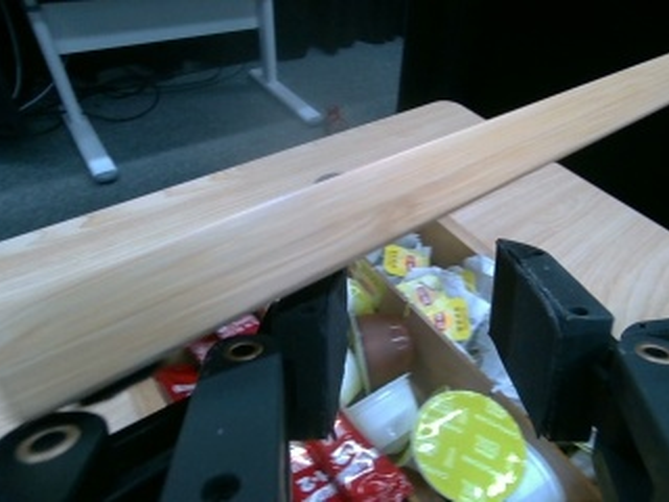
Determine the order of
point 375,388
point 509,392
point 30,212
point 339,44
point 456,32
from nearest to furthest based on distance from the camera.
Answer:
point 509,392 < point 375,388 < point 456,32 < point 30,212 < point 339,44

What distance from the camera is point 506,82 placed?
3.719 feet

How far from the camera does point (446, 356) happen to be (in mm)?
251

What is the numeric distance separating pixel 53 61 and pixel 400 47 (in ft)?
5.269

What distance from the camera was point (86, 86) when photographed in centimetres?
192.4

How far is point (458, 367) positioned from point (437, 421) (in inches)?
1.79

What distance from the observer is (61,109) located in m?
1.762

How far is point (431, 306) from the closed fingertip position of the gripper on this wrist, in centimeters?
18.4

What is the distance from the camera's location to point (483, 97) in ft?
4.006

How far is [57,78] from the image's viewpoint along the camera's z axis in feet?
5.118

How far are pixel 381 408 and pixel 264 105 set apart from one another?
5.941 ft

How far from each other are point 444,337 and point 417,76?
1.282 metres

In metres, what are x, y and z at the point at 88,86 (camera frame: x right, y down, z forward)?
(-0.987, -0.664, 1.924)

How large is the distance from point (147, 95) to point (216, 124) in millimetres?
360

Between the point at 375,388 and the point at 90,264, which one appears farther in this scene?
the point at 90,264

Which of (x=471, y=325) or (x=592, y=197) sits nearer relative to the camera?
(x=471, y=325)

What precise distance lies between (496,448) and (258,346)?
17.2 centimetres

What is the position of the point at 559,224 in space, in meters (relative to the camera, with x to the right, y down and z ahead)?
(0.226, -0.026, 0.437)

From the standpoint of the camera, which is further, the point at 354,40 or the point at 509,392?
the point at 354,40

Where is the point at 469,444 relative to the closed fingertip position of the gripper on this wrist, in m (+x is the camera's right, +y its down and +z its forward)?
(0.041, 0.080, 0.089)

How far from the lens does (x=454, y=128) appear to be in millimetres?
561

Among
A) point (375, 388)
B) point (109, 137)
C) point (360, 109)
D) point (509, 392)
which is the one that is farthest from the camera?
point (360, 109)

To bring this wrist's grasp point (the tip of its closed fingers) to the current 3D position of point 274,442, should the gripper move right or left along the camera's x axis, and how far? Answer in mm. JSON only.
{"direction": "left", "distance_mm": 27}

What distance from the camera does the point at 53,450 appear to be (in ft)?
0.186

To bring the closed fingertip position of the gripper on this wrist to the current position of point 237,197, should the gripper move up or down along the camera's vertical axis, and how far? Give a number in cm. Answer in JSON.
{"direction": "up", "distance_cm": 5.9}

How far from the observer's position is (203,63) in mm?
2118

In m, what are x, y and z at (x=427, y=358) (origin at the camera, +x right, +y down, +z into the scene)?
(0.055, 0.063, 0.263)
